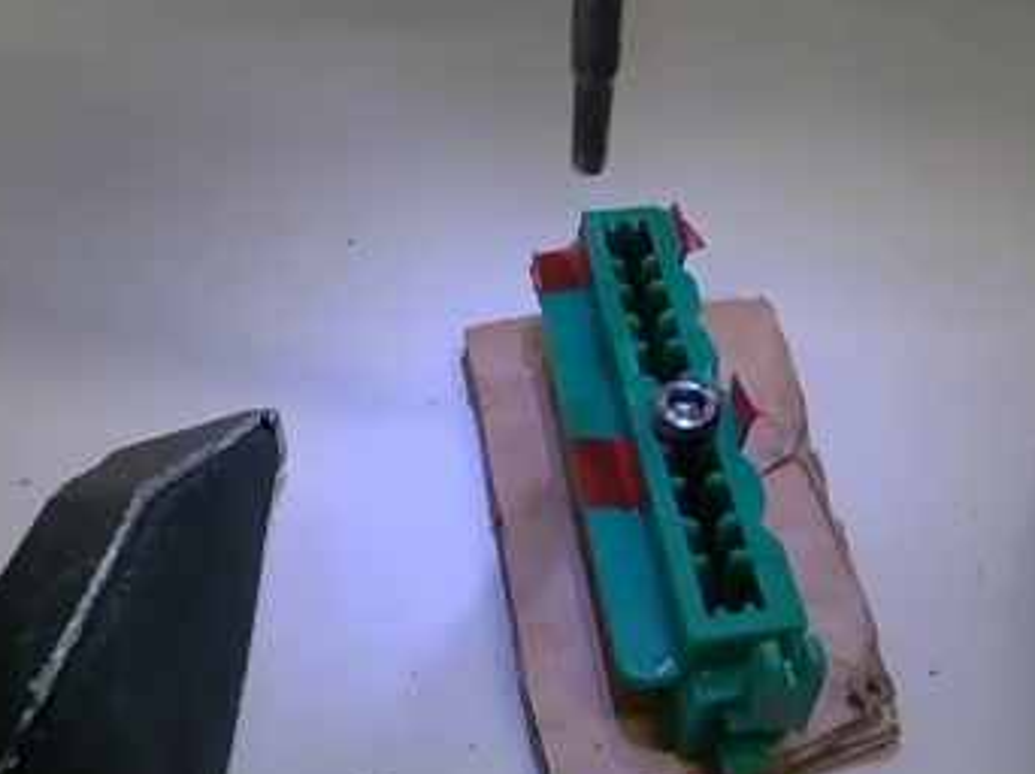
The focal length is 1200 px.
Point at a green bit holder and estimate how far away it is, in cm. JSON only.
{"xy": [700, 606], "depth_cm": 8.4}
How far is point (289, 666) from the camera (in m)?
0.096
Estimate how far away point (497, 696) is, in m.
0.094
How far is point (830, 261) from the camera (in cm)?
12.6
